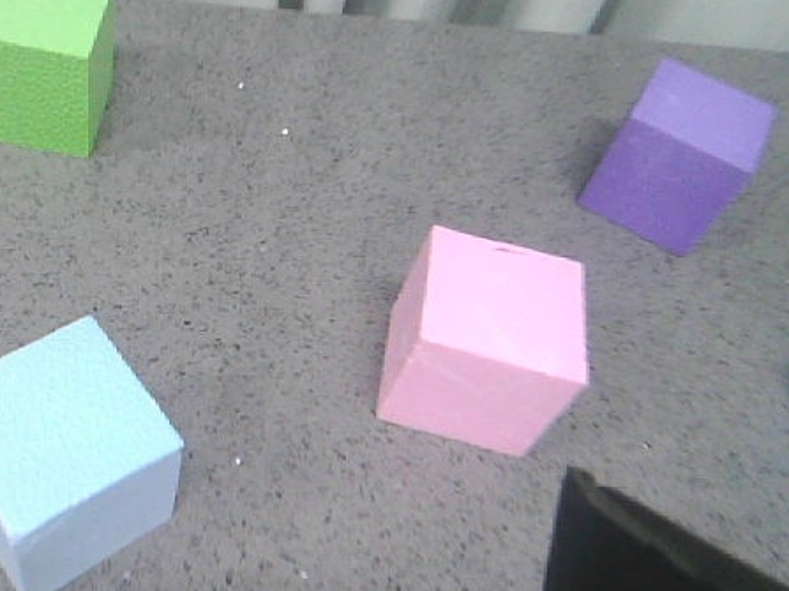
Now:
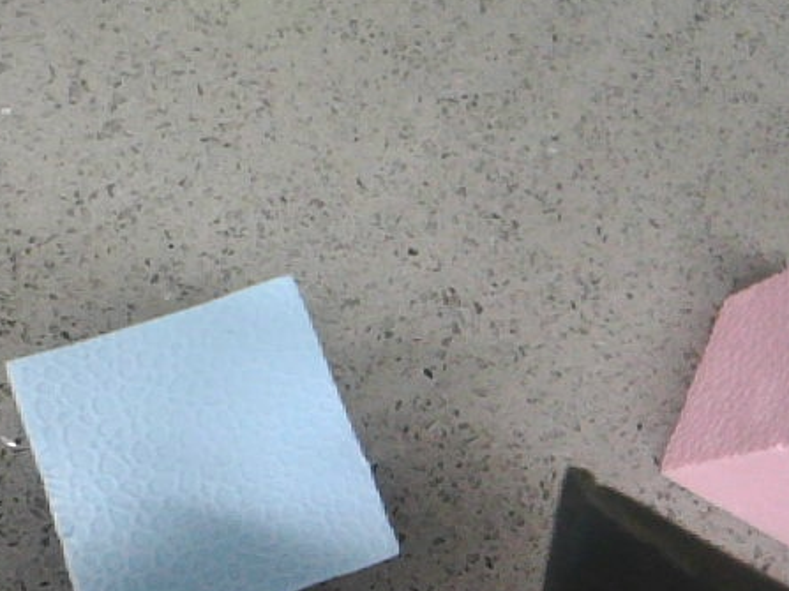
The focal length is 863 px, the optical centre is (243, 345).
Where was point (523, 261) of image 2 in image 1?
[259, 314]
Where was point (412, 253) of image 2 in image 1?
[187, 323]
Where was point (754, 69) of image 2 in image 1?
[378, 181]
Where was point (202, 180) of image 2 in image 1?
[38, 308]
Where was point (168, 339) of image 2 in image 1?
[22, 361]
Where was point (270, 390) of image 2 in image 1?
[89, 375]
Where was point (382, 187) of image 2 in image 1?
[158, 290]
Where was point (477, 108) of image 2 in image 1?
[209, 234]
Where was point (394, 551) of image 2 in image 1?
[180, 443]
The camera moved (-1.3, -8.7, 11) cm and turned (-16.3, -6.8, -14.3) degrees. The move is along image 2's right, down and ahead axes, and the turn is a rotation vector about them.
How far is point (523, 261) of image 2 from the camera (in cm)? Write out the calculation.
In image 1: (259, 314)
Lens distortion: small
With the camera's turn undone = (259, 314) rotated by (16.3, 6.8, 14.3) degrees = (405, 78)
Disparity in y = 78 - 261 = -183 px
Pixels from centre = 78 - 345 = -267 px
Depth = (focal length * move down - pixels from centre * move ahead) / disparity = (863 * (-8.7) - (-267) * 11) / (-183) = (-7508.1 - (-2937)) / (-183) = -4571.1 / (-183) = 25.0 cm
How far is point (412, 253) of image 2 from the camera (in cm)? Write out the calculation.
In image 1: (187, 323)
Lens distortion: small
With the camera's turn undone = (187, 323) rotated by (16.3, 6.8, 14.3) degrees = (328, 70)
Disparity in y = 70 - 253 = -183 px
Pixels from centre = 70 - 345 = -275 px
Depth = (focal length * move down - pixels from centre * move ahead) / disparity = (863 * (-8.7) - (-275) * 11) / (-183) = (-7508.1 - (-3025)) / (-183) = -4483.1 / (-183) = 24.5 cm
